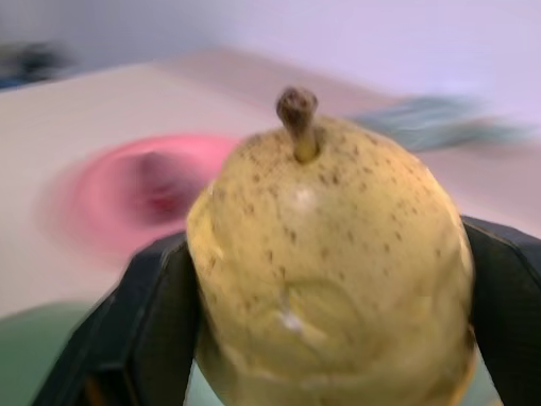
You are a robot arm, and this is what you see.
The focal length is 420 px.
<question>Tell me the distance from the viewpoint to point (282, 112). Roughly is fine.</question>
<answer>Around 7 cm.</answer>
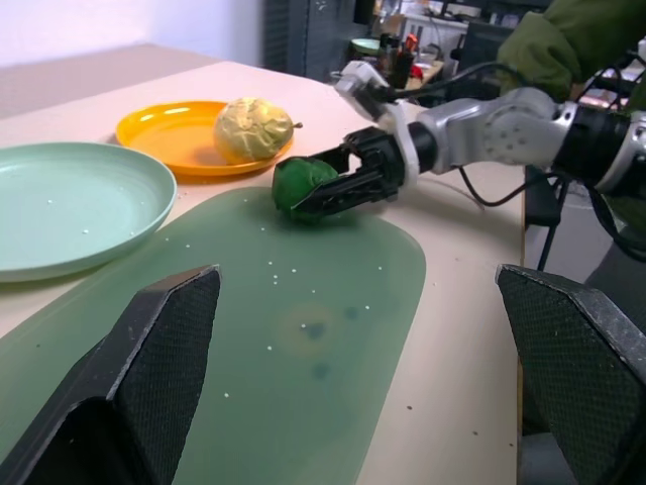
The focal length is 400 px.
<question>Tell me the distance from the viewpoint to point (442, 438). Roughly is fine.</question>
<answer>Around 21 cm.</answer>
